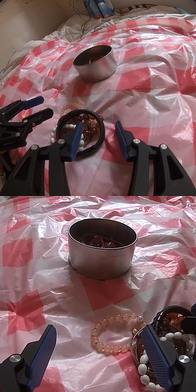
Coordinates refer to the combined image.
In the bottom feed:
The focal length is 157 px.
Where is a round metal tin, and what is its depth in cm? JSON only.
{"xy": [102, 259], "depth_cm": 18.9}
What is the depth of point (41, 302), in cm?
18.6
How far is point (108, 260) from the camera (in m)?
0.192
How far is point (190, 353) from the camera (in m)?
0.139
